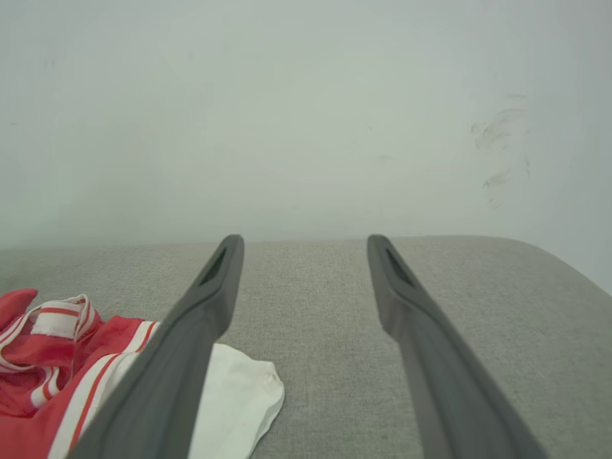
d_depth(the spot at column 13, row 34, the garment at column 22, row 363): 0.26 metres.
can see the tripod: No.
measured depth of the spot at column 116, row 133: 0.52 metres.
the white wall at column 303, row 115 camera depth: 0.51 metres.
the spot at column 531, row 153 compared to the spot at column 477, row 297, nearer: The spot at column 477, row 297.
